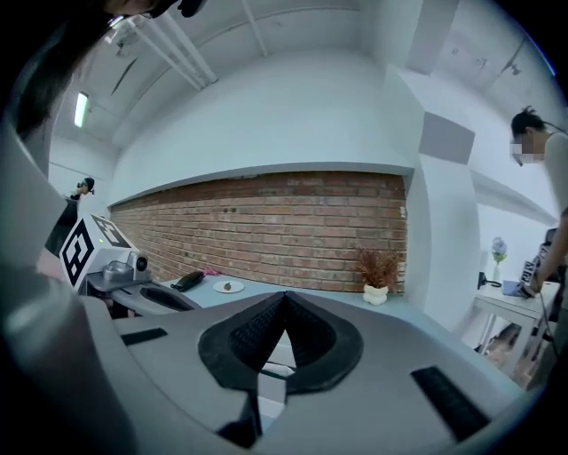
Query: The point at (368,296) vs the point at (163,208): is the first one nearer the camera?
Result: yes
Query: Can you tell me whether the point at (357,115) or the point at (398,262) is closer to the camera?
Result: the point at (398,262)
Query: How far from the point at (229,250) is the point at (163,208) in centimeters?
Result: 98.3 cm
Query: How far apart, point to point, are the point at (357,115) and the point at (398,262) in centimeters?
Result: 82.3 cm
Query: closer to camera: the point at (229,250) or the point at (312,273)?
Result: the point at (312,273)
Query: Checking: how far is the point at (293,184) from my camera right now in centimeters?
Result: 79.1 cm
